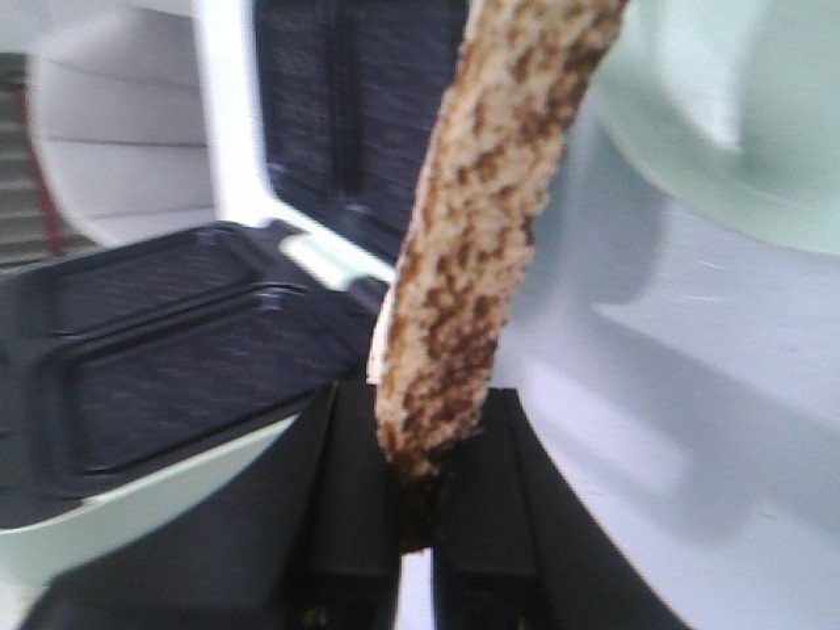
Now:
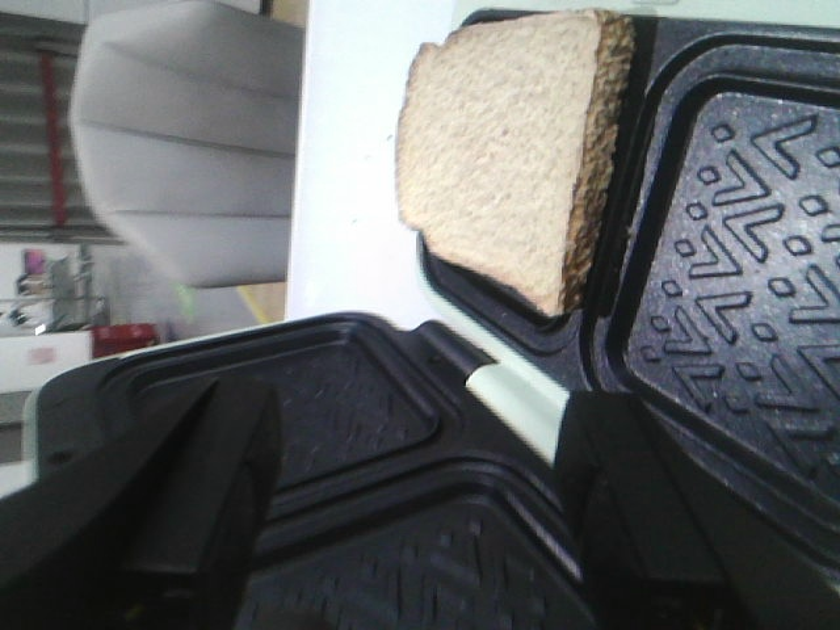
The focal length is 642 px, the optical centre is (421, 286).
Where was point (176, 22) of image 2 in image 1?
[112, 36]
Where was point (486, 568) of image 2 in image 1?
[256, 333]
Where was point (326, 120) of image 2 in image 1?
[226, 95]
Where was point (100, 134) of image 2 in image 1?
[62, 147]
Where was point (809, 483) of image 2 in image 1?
hidden
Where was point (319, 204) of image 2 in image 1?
[234, 168]
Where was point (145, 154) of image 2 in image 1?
[105, 160]
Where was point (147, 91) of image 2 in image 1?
[98, 102]
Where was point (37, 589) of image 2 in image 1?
on the gripper
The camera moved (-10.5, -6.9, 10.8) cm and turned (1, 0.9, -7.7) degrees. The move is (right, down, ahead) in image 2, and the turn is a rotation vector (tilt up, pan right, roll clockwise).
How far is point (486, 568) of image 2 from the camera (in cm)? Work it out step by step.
In image 1: (256, 333)
Lens distortion: small
Corrected for the turn = (256, 333) rotated by (-1, -0.9, 7.7) degrees = (239, 321)
Shift in x = 239 − 486 = -247 px
Pixels from centre = 239 − 421 = -182 px
Depth = (focal length × move right − pixels from centre × move ahead) / shift = (642 × (-10.5) − (-182) × 10.8) / (-247) = (-6741 − (-1965.6)) / (-247) = -4775.4 / (-247) = 19.3 cm
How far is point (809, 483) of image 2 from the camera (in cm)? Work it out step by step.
In image 1: hidden, so can't triangulate
Depth ≈ 17.8 cm
